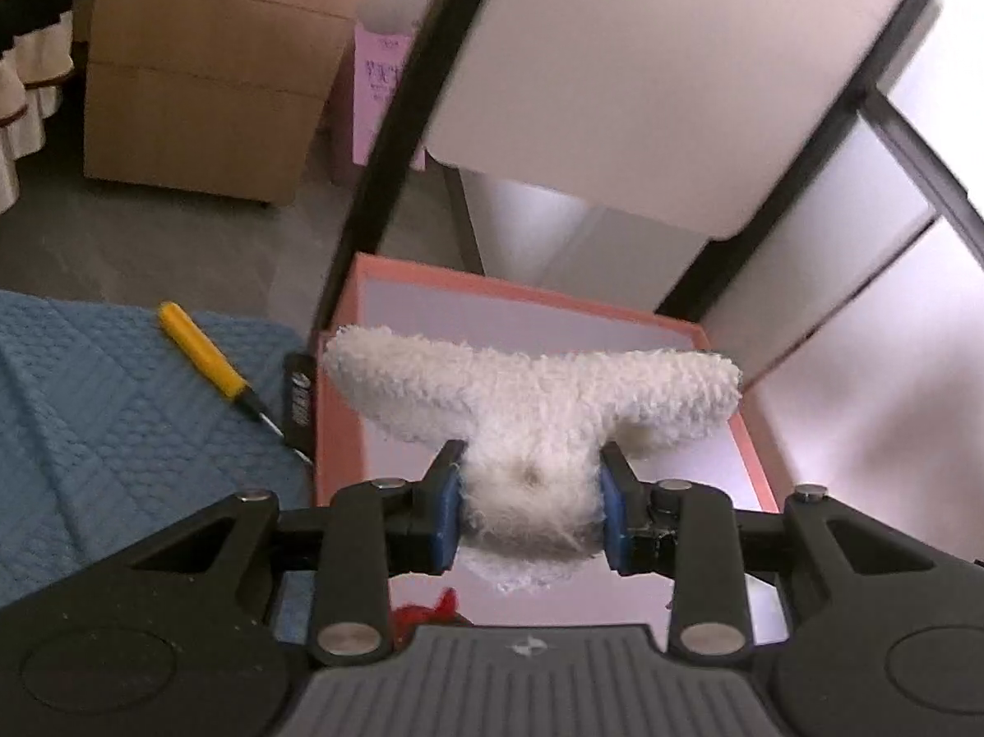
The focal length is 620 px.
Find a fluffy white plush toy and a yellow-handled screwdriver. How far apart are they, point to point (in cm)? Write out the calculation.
Fluffy white plush toy: pixel (535, 421), depth: about 13.5 cm
Yellow-handled screwdriver: pixel (206, 358), depth: about 38.4 cm
Gap in the image plane: about 22.9 cm
Depth gap = 38.4 - 13.5 = 24.9 cm
Distance = sqrt(gap in the image plane^2 + depth gap^2) = sqrt(22.9^2 + 24.9^2) = 33.8 cm
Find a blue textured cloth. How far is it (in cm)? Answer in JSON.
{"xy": [42, 433], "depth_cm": 29.4}
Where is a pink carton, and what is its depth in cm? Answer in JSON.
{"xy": [376, 58], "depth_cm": 112.1}
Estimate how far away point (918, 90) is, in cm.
41.0
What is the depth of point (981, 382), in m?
0.349
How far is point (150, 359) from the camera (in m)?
0.374
